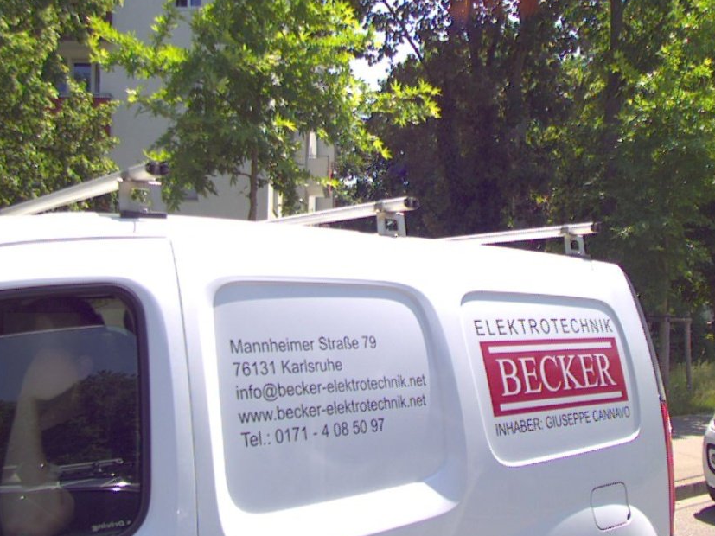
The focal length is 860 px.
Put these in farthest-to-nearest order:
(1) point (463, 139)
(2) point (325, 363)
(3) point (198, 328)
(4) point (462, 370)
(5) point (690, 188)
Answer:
(1) point (463, 139)
(5) point (690, 188)
(4) point (462, 370)
(2) point (325, 363)
(3) point (198, 328)

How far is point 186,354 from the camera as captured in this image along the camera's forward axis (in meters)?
1.89

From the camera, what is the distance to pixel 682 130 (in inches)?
528

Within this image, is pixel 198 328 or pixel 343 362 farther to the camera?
pixel 343 362

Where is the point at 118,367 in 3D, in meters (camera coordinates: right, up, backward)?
(-0.55, -0.22, -1.97)

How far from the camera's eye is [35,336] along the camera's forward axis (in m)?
1.86

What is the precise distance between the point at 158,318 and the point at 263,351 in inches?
11.6

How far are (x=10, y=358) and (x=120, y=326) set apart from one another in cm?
30

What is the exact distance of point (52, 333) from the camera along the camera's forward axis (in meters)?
2.04

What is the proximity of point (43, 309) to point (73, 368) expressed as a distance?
203 millimetres

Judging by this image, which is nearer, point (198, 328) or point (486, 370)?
point (198, 328)

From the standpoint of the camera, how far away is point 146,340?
1.91 m

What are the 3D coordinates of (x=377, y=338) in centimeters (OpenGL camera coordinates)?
(5, -19, -237)

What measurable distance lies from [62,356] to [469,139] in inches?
592

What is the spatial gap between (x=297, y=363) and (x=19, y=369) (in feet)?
2.25

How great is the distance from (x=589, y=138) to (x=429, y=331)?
64.2 ft

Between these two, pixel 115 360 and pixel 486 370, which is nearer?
pixel 115 360

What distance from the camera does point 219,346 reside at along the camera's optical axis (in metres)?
2.01

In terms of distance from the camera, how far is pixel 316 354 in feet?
7.36

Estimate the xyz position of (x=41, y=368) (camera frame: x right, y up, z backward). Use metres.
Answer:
(-0.68, -0.21, -1.83)

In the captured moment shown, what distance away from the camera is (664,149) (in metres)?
13.9

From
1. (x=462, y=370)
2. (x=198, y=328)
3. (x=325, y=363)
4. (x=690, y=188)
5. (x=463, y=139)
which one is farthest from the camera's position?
(x=463, y=139)

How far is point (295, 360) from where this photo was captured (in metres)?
2.15
